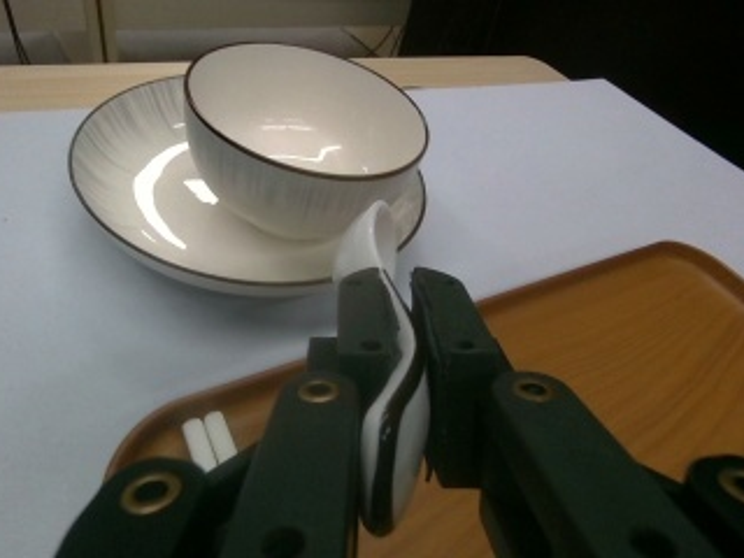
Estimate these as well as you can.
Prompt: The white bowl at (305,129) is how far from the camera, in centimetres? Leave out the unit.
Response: 28.1

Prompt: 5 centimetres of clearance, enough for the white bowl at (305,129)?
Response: No.

